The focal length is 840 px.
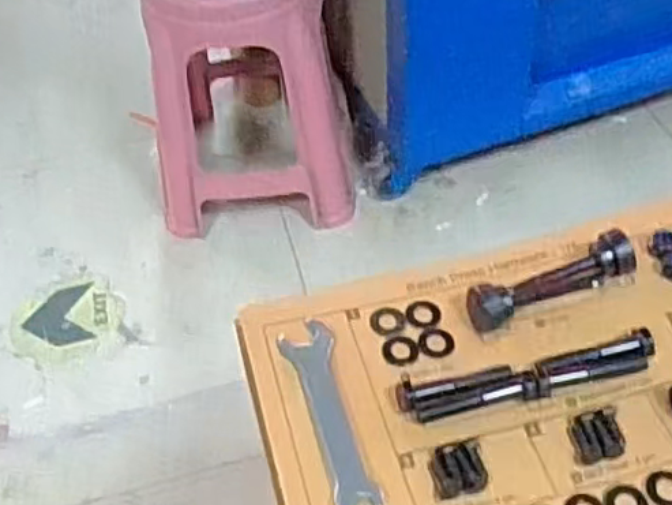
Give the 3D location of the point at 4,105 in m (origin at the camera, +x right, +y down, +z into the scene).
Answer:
(-0.772, -0.341, 1.948)

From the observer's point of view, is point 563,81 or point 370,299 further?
point 563,81

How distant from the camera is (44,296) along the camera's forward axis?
1525 mm

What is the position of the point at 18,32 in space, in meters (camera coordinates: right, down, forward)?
(-0.823, -0.571, 2.161)

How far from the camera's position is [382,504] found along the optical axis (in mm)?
393

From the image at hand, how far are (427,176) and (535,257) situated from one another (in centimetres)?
115.8

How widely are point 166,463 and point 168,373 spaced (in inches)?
7.06

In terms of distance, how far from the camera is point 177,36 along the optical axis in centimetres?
133.6

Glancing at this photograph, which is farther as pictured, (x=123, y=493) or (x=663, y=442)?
(x=123, y=493)

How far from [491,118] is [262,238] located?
1.598ft

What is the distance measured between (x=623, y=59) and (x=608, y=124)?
20.6cm

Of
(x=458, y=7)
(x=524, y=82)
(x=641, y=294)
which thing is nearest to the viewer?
(x=641, y=294)

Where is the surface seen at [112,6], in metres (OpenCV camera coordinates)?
(-0.588, -0.648, 2.191)

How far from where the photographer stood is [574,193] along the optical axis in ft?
5.380

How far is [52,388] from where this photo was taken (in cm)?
138.0

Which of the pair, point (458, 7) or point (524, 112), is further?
point (524, 112)

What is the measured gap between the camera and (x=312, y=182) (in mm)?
1543

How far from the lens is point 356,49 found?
5.304 feet

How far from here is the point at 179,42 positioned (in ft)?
4.400

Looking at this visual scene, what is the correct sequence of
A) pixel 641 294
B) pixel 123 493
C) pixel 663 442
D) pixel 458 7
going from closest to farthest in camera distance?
pixel 663 442, pixel 641 294, pixel 123 493, pixel 458 7

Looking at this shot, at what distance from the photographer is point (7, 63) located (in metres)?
2.092

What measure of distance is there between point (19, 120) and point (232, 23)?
2.608 ft

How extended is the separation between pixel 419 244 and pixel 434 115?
252 mm
